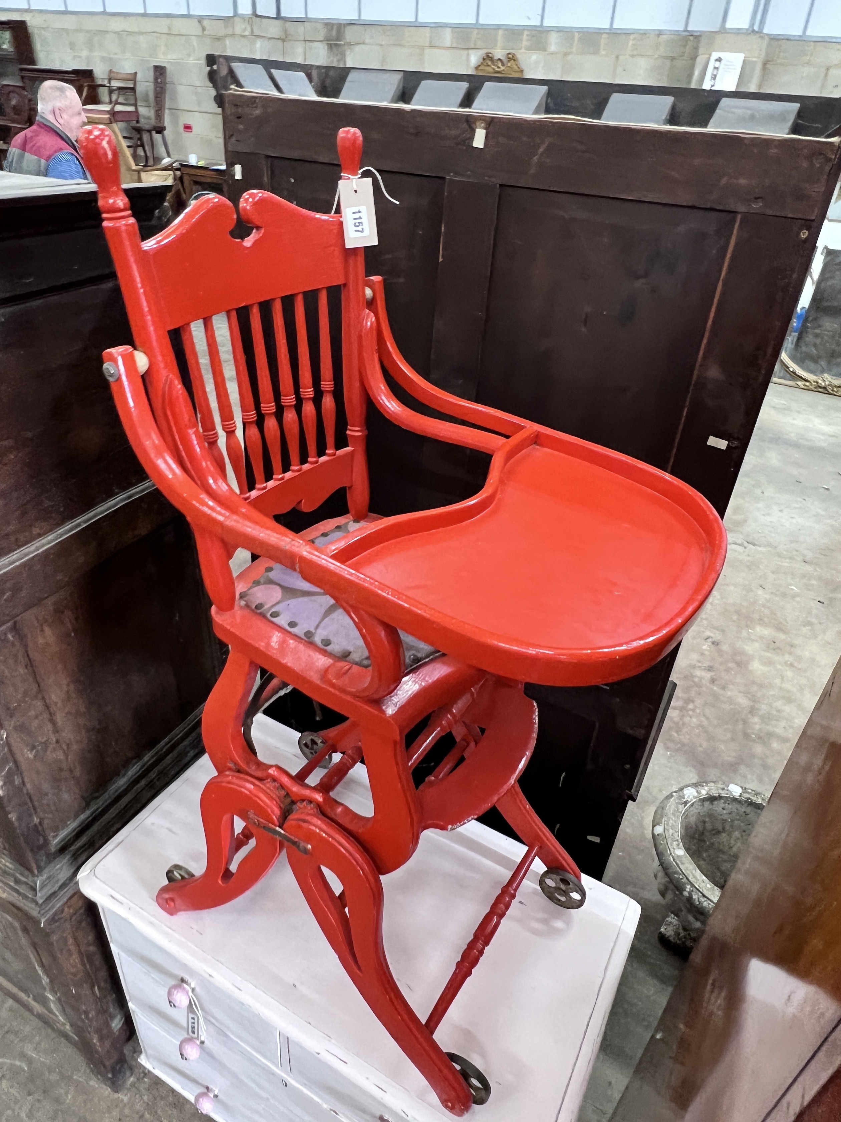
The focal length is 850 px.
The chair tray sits 89.1 cm from the camera.
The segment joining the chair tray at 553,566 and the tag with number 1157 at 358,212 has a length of 53.5 cm.
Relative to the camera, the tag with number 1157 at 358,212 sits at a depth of 108.5 cm.
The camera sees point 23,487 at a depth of 105.2 cm.
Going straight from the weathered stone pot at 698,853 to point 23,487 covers 138.1 cm.
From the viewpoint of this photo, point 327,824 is 100.9 cm away.
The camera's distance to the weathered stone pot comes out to 167.6 cm.
